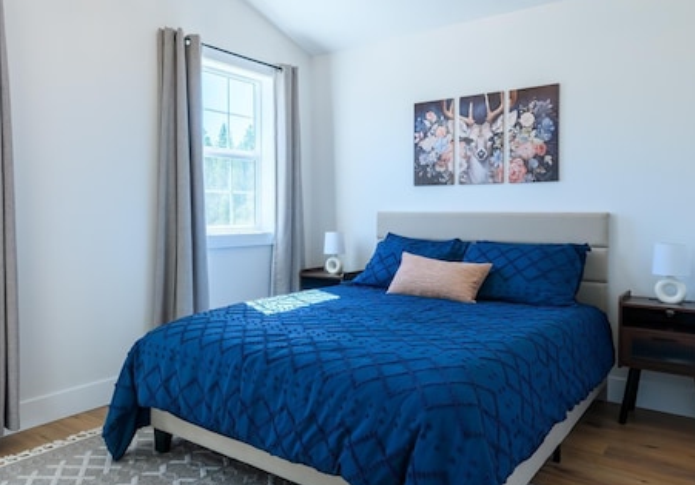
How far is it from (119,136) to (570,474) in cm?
291

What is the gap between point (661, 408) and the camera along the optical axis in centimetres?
345

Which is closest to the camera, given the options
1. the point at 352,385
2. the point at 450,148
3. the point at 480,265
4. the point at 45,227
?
the point at 352,385

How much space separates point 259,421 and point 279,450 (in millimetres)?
128

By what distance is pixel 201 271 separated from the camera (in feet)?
11.8

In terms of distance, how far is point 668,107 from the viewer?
3386 millimetres

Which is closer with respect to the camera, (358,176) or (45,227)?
(45,227)

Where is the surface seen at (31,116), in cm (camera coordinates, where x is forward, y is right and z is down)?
(284, -165, -66)

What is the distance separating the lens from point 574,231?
11.9 ft

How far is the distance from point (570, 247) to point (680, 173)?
0.69m

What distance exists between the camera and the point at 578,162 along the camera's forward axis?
3.66m

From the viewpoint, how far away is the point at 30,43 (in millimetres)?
2830

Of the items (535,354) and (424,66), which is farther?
(424,66)

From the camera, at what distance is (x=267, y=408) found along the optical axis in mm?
2021

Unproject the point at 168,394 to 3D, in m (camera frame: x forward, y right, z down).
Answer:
(2.34, -0.75, 0.64)

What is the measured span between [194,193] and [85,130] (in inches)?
29.9

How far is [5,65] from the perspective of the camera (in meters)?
2.58

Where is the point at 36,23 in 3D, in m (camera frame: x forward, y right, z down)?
(2.86, -1.64, -1.15)

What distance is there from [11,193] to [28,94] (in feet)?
1.91

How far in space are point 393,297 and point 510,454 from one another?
1573 mm

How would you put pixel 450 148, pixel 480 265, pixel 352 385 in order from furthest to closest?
pixel 450 148 > pixel 480 265 > pixel 352 385

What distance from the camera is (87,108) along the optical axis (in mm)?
3119

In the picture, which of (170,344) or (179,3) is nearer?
(170,344)
